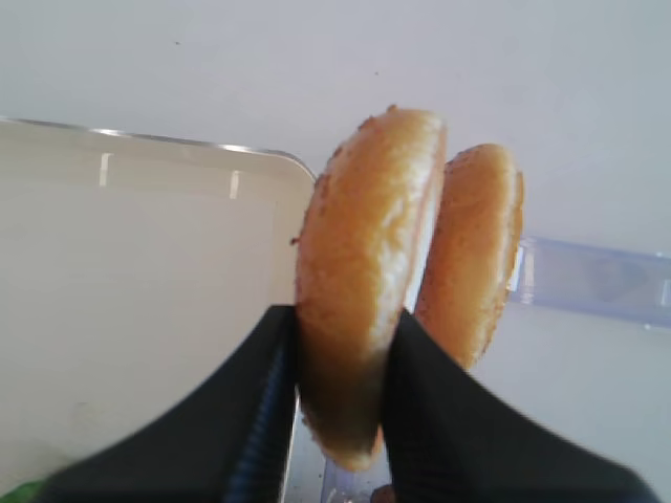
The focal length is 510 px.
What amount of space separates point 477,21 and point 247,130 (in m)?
0.134

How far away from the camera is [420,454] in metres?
0.074

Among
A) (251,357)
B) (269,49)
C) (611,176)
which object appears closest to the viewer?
(251,357)

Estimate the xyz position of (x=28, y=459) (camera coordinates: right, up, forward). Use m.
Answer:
(-0.182, -0.132, 0.303)

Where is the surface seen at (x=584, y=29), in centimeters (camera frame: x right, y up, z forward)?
(12.2, 10.2, 25.6)

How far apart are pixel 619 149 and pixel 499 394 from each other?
0.136m

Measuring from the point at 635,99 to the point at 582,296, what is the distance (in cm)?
10.0

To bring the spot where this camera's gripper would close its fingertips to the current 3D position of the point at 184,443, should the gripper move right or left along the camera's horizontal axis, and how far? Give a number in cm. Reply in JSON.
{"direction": "left", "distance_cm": 1.9}

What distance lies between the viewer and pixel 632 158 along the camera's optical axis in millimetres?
252

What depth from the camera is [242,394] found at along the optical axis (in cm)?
8.0

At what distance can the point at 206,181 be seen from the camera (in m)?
0.288

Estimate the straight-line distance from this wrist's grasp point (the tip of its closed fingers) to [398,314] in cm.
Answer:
2.4

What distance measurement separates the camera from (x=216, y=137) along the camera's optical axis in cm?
28.7

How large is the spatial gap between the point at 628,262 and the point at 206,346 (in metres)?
0.224

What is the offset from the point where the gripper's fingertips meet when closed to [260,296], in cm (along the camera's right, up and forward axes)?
(-4.3, -0.8, 16.1)

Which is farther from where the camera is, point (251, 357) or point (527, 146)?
point (527, 146)

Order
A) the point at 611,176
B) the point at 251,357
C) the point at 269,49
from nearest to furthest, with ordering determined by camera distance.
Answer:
1. the point at 251,357
2. the point at 611,176
3. the point at 269,49

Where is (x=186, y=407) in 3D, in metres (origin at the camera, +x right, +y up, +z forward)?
(-0.023, -0.026, 0.077)

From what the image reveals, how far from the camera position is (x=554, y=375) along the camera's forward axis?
0.849ft

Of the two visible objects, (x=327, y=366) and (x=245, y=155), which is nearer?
(x=327, y=366)

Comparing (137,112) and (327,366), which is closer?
(327,366)

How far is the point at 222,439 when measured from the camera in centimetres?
6.6

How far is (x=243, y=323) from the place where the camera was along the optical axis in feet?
0.933

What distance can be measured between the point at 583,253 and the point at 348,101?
0.143 metres

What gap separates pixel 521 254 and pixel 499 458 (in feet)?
0.701

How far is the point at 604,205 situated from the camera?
25.4 cm

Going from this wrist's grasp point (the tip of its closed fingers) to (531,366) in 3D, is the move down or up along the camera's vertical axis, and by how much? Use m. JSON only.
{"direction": "down", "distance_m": 0.041}
